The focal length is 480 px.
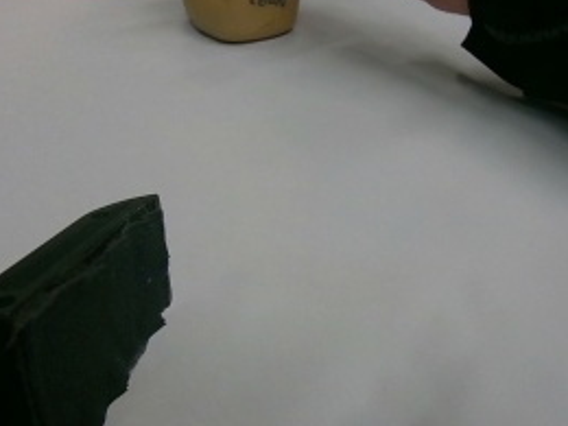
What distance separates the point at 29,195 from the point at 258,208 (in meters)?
0.098

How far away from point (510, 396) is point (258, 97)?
0.715ft

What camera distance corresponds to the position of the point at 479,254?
21.8 centimetres

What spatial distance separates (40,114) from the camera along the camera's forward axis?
26.7 cm

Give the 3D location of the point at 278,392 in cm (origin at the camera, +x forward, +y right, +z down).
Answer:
(16.5, -0.1, 6.1)

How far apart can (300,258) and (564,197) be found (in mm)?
167

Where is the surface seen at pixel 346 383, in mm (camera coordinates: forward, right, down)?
(168, 23, 60)

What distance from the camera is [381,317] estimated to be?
0.620ft

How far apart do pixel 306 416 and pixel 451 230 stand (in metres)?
0.119

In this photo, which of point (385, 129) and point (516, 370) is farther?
point (385, 129)

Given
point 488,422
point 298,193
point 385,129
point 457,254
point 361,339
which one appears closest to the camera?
point 488,422

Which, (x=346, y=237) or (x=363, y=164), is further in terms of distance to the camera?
(x=363, y=164)

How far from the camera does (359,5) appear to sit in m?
0.435

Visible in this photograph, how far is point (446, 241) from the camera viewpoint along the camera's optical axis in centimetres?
22.3

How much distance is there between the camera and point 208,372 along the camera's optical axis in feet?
0.554

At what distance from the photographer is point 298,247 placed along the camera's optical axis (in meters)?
0.213

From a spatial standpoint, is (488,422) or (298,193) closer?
(488,422)

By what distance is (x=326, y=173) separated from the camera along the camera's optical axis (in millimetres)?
252

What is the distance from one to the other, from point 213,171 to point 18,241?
0.283ft

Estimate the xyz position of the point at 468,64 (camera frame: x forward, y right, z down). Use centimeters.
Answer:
(37.1, 15.3, -12.3)

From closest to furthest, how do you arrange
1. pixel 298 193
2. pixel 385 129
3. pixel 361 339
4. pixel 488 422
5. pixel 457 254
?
pixel 488 422 → pixel 361 339 → pixel 457 254 → pixel 298 193 → pixel 385 129

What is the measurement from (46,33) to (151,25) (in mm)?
67

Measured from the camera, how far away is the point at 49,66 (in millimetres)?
303
